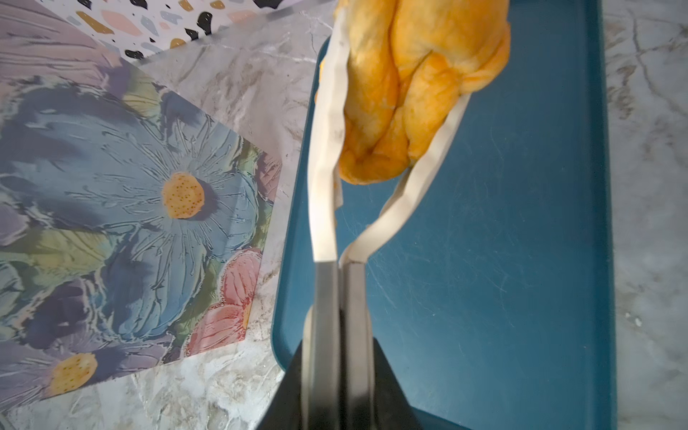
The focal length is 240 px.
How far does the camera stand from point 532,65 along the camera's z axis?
21.5 cm

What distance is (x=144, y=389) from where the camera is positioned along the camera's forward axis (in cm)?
33.6

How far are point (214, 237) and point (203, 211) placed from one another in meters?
0.028

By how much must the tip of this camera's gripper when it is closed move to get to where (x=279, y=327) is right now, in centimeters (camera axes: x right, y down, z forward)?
(-6.3, 6.6, 16.9)

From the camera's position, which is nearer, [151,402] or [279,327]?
[279,327]

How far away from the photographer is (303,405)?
0.057 m

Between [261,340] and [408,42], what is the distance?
0.294 meters

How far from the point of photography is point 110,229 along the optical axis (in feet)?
0.505

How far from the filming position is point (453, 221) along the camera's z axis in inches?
8.41

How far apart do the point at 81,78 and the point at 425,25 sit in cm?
18.3

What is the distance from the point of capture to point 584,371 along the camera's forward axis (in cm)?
16.5

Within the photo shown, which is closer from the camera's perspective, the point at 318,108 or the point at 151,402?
the point at 318,108

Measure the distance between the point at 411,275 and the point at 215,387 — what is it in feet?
0.877

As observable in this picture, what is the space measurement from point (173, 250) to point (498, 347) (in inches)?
10.49

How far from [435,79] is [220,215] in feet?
0.707

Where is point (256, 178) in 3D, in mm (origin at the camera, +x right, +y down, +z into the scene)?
(-95, -37, 277)

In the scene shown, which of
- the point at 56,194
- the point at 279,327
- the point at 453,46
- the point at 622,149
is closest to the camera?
the point at 453,46

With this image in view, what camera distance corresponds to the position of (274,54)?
1.199ft

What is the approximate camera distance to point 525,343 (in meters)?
0.180

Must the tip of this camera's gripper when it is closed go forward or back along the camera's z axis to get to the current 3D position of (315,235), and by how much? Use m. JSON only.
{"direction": "back", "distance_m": 0.020}

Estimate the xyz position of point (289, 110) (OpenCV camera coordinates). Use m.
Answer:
(-0.068, -0.133, 0.331)

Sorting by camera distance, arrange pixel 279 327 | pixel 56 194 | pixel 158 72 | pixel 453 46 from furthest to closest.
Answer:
pixel 158 72 > pixel 279 327 > pixel 56 194 > pixel 453 46

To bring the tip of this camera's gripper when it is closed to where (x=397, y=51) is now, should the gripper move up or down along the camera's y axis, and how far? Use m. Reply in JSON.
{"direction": "up", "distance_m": 0.109}

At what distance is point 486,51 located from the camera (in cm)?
8.9

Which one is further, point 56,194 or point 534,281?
point 534,281

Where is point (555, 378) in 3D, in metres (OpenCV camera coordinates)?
(0.154, 0.110, 0.170)

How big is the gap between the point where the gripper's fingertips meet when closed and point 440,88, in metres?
0.105
